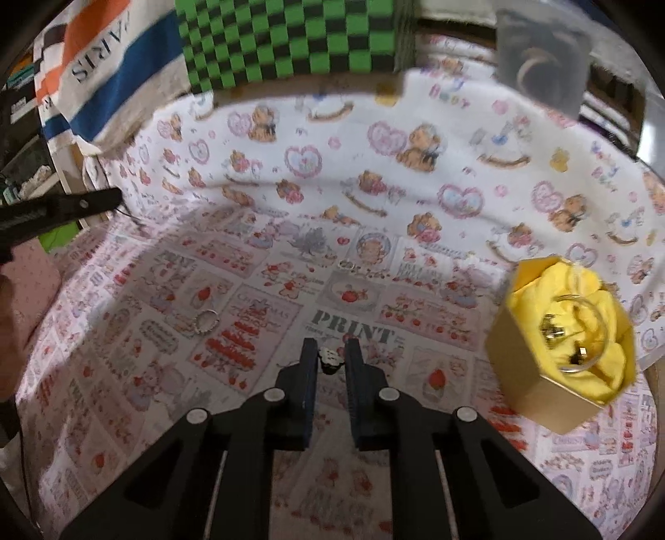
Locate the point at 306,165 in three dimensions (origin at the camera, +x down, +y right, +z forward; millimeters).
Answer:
(-98, -20, 202)

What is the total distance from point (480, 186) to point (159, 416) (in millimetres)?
268

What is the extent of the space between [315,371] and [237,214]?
0.700 ft

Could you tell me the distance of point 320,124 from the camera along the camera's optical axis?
0.556 ft

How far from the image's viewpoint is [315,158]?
0.19 meters

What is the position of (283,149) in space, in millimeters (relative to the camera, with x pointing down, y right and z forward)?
(-113, -41, 197)

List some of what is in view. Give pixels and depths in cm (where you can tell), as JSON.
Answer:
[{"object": "gold box", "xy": [557, 345]}, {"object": "printed cloth", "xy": [249, 258], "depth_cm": 20.9}, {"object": "large hoop", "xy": [582, 332]}, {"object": "small dark-and-silver charm", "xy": [331, 360], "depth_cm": 11.5}, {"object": "beaded ring", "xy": [207, 321]}]

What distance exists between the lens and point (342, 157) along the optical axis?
0.18 meters

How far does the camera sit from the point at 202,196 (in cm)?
29.1

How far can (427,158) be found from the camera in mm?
158

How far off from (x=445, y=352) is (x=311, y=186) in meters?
0.18

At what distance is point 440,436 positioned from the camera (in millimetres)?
63

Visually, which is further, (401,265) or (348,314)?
(401,265)

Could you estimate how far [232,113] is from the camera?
0.18 meters

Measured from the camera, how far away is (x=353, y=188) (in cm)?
20.5

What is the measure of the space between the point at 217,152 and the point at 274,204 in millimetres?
86

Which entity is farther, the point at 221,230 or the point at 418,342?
the point at 221,230

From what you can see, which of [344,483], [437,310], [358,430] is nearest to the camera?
[358,430]
